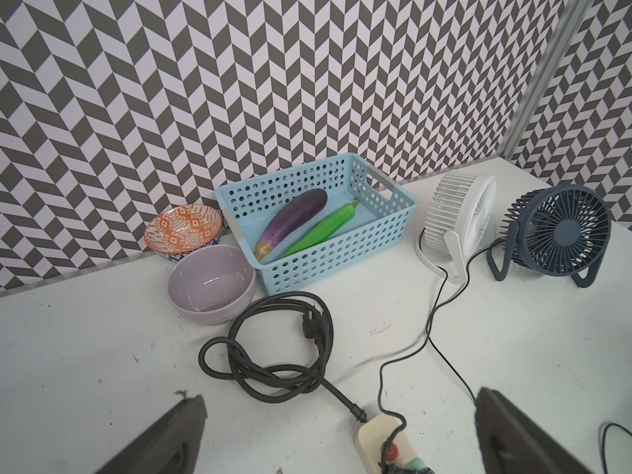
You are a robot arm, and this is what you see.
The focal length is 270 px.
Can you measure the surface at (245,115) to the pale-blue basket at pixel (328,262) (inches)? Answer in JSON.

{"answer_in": 11.1}

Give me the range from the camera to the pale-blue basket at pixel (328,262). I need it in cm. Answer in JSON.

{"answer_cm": 41.8}

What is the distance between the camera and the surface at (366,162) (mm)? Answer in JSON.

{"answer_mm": 554}

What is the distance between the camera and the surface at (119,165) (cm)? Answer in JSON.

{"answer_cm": 42.1}

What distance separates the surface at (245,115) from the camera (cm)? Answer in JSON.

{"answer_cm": 46.4}

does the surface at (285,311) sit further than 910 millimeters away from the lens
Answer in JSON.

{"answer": false}

